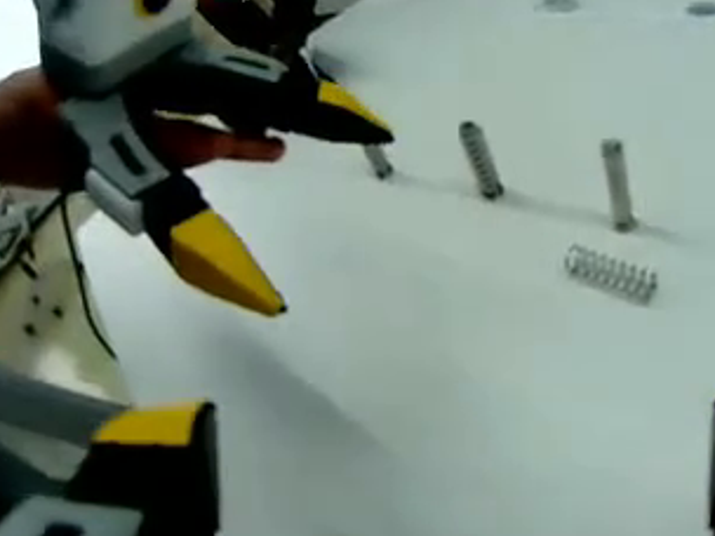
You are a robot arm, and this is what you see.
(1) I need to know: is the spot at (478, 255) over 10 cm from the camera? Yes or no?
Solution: yes
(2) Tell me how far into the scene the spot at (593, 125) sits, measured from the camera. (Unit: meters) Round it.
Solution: approx. 0.32 m
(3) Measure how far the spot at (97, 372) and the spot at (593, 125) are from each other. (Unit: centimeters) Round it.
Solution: approx. 205 cm
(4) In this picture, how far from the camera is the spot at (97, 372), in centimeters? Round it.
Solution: approx. 183 cm
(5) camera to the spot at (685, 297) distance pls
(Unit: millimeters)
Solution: approx. 203 mm
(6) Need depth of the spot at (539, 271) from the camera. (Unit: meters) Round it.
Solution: approx. 0.26 m
